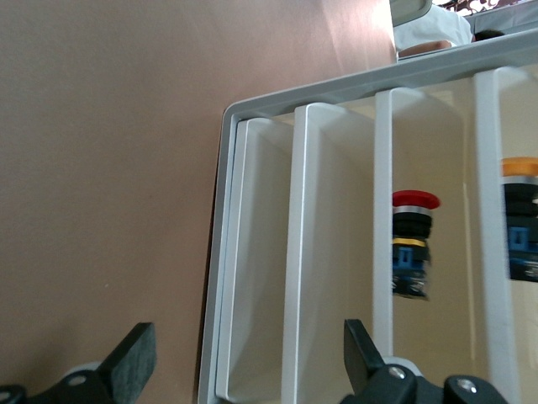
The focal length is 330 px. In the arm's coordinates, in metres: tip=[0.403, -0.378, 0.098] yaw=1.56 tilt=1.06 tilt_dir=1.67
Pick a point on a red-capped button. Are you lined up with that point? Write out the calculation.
Red-capped button: at (409, 197)
Spot straight below the gripper: (118, 301)
Offset right in the picture: about 0.124 m
Offset up in the picture: about 0.067 m
Picture right, in the arm's axes = (cos(yaw), sin(yaw)) = (cos(1.56), sin(1.56)) = (0.011, 1.000)
Picture up, in the arm's axes = (-sin(yaw), cos(yaw)) = (-1.000, 0.011)
Move = offset right * picture right + offset up * picture up = 0.124 * (0.011, 1.000) + 0.067 * (-1.000, 0.011) = (-0.066, 0.125) m
New position = tip + move = (0.403, -0.378) + (-0.066, 0.125) = (0.337, -0.253) m
Length of the move = sqrt((-0.066)^2 + 0.125^2) = 0.141 m
Lined up (within 0.02 m)? 0.141 >= 0.02, so no
